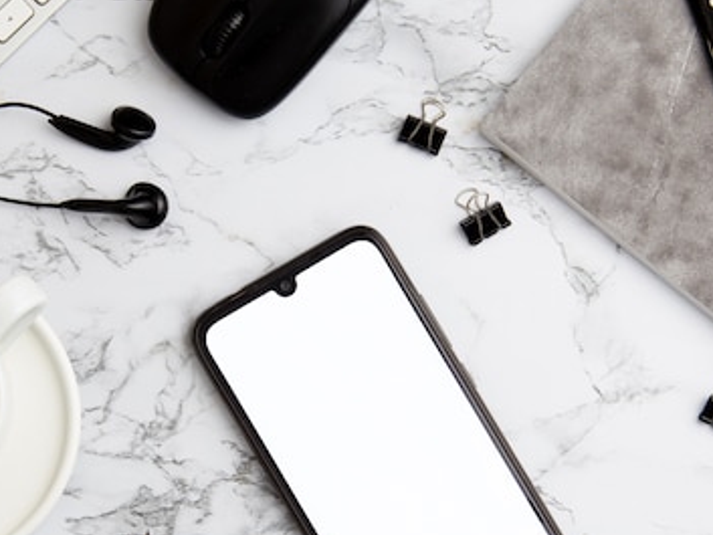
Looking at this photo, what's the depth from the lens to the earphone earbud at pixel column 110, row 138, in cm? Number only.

57.7

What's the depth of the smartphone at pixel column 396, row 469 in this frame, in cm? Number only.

59.3

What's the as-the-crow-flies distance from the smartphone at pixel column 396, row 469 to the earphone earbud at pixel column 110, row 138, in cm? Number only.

15.1

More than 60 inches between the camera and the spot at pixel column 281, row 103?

No

